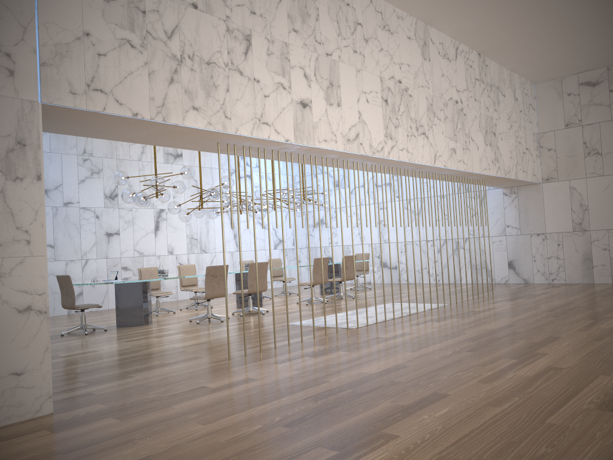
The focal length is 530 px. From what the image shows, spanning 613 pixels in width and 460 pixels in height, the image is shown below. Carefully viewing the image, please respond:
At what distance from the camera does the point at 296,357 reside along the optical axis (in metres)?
5.84

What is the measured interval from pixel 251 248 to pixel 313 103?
33.3ft

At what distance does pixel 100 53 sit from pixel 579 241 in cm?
1167

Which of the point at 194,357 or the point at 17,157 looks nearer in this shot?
the point at 17,157

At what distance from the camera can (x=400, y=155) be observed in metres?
8.35

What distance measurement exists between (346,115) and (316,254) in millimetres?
11111

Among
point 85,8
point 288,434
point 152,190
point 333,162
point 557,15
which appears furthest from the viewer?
point 152,190

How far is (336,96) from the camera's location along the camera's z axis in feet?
23.8

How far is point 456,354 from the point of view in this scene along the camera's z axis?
5556 mm

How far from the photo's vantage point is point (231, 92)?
584 cm

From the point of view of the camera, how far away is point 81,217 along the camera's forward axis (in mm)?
12646

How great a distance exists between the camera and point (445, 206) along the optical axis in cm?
1500

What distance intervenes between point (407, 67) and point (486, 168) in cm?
321

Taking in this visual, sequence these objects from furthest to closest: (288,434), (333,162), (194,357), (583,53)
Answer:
(583,53) → (333,162) → (194,357) → (288,434)

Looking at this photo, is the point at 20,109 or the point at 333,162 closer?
the point at 20,109

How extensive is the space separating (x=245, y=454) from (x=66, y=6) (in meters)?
3.90

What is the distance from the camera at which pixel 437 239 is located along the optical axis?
15191 millimetres

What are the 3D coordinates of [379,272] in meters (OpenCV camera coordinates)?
(2.28, 1.31, 16.51)

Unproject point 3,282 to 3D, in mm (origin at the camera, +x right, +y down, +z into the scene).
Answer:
(-2295, 397, 4019)

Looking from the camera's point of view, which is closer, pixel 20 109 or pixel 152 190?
pixel 20 109

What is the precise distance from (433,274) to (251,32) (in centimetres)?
1071

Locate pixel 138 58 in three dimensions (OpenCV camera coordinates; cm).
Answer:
(-158, -161, 501)

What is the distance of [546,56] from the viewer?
11324mm
